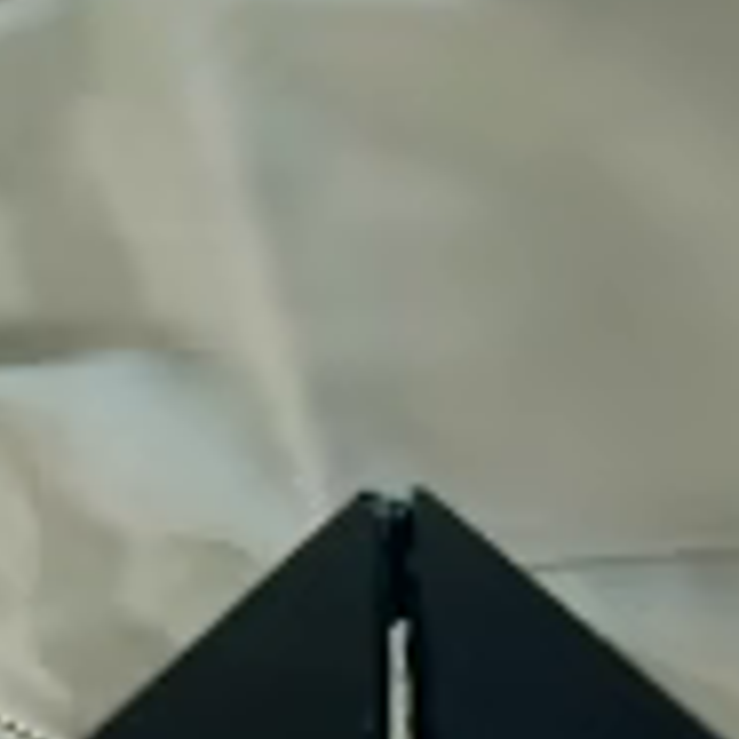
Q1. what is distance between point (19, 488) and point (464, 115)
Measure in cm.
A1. Around 19.6 centimetres

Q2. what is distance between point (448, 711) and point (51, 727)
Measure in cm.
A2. Around 41.4 centimetres

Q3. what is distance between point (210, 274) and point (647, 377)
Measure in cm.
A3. Around 11.1 centimetres

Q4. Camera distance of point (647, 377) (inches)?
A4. Around 13.8 inches

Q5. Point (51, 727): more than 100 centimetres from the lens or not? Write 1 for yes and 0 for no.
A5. 0

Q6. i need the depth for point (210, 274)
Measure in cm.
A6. Around 41.3 centimetres

